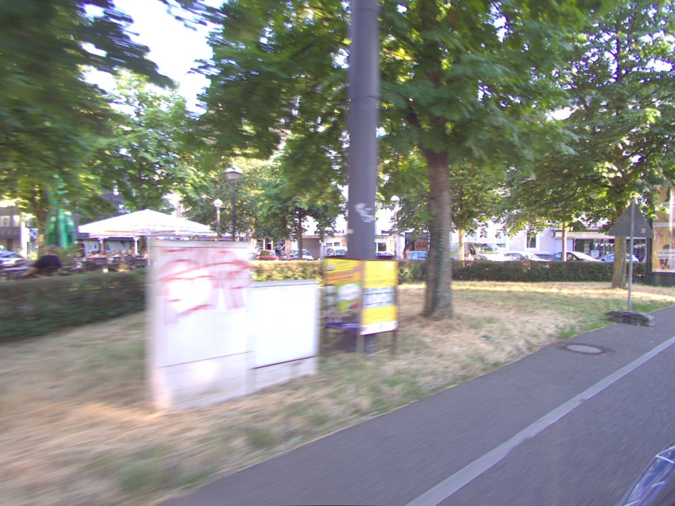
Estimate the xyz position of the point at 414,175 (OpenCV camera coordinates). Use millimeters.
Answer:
(1960, -1918, 10744)

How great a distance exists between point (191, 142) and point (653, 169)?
13622 mm

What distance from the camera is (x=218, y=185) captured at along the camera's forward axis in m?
31.4

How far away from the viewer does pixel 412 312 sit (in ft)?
25.5

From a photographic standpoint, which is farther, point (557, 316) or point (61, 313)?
point (557, 316)

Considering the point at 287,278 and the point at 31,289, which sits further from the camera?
the point at 31,289

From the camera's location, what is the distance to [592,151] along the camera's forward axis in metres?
13.6

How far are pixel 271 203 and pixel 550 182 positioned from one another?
13.4 metres

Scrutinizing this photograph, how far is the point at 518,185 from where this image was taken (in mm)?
13343

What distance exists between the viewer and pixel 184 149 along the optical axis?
6170mm

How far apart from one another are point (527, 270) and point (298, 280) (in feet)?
50.3

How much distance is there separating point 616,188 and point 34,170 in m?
17.1

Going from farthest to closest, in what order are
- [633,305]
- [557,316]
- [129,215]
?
[129,215] → [633,305] → [557,316]

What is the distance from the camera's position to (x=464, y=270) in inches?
668

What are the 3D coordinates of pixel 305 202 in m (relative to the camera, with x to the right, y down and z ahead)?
(-0.79, -1.19, 10.20)

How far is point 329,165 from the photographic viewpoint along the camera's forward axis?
48.6 meters

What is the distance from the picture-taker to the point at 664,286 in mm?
14369

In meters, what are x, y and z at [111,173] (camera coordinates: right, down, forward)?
(-13.05, -4.40, 24.01)

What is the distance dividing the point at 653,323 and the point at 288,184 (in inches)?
309

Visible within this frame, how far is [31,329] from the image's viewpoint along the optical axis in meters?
5.98

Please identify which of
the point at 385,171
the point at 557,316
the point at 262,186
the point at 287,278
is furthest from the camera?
the point at 262,186

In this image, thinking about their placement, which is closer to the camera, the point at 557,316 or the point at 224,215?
the point at 557,316

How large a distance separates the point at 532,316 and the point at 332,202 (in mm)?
15707
